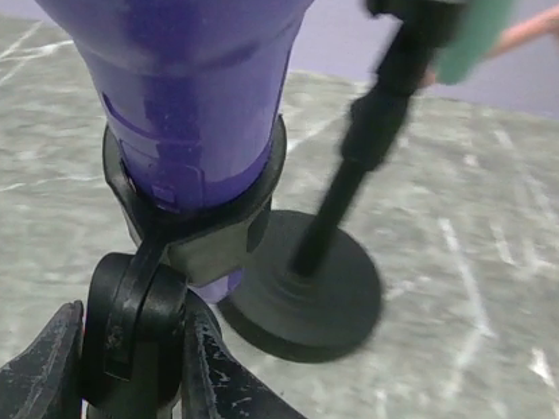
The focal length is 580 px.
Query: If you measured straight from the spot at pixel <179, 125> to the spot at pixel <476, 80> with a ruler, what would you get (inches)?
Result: 21.1 in
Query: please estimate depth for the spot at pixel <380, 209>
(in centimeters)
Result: 45.1 cm
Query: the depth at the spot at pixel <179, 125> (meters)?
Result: 0.098 m
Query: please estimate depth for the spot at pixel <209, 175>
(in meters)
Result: 0.118 m
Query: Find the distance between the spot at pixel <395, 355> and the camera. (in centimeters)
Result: 36.0 cm
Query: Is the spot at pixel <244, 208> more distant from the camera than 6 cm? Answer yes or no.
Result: yes
